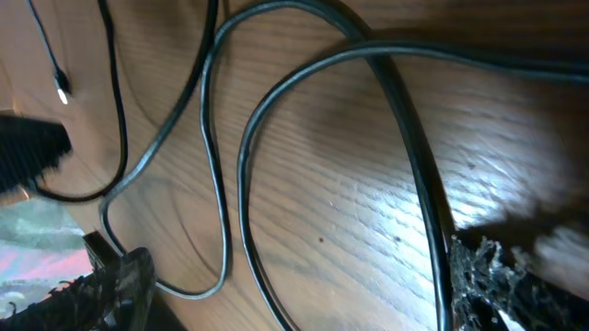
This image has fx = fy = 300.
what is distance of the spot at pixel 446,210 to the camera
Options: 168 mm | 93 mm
93 mm

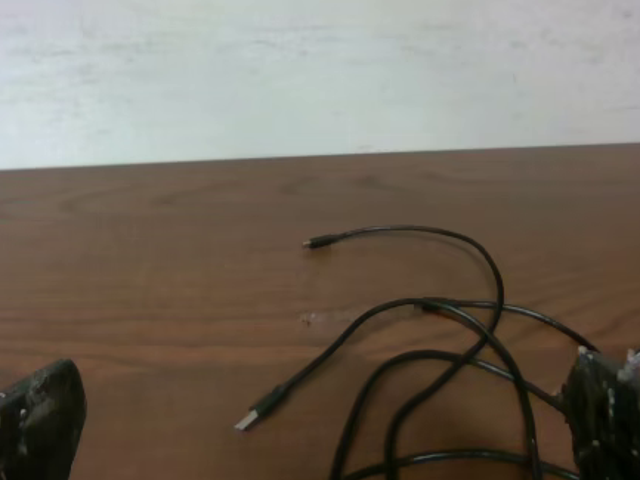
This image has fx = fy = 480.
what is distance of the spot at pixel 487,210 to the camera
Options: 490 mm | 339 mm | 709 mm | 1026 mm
490 mm

